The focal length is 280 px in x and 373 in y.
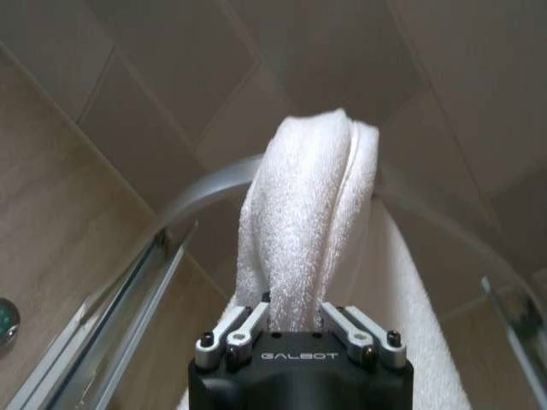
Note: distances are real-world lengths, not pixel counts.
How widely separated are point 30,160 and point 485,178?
1.246 meters

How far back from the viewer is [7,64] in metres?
0.808

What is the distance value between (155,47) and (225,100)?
209 mm

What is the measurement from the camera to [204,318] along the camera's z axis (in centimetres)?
100.1

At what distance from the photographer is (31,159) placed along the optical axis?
76.3cm

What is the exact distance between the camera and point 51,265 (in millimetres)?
701

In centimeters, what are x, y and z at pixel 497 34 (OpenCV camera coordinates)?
(48.8, -28.8, 61.3)

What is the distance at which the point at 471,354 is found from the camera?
84.1 centimetres

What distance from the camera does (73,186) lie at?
0.821 m

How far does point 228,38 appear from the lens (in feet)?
2.311

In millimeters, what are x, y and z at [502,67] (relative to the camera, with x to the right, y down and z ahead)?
(518, -243, 637)

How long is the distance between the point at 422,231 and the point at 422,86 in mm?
315

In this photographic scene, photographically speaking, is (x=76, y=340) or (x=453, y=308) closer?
(x=76, y=340)

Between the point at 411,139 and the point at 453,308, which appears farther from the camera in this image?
the point at 453,308

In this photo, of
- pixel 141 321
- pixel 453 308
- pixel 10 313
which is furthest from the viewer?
pixel 453 308

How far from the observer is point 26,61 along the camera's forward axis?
0.817 meters

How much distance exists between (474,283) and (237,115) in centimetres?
83.4

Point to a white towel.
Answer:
(303, 222)
